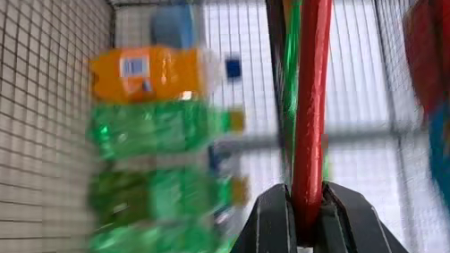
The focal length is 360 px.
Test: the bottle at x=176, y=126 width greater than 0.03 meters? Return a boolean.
True

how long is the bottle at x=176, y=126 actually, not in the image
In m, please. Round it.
0.17 meters.

